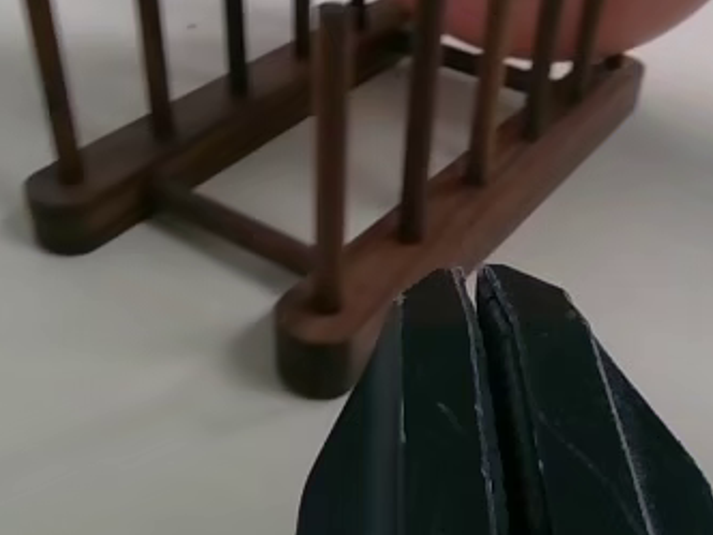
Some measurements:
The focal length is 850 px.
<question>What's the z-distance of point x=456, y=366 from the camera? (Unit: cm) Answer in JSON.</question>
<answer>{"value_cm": 7.4}</answer>
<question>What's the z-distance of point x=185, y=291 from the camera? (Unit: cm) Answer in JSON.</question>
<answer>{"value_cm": 24.3}</answer>
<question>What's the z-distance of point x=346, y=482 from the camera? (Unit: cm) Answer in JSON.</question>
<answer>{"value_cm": 6.7}</answer>
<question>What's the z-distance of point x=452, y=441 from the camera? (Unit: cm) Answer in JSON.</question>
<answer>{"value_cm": 6.7}</answer>
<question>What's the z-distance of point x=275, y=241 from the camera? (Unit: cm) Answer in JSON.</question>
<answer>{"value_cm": 24.1}</answer>
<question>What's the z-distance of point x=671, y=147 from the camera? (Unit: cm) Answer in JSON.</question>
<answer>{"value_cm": 31.8}</answer>
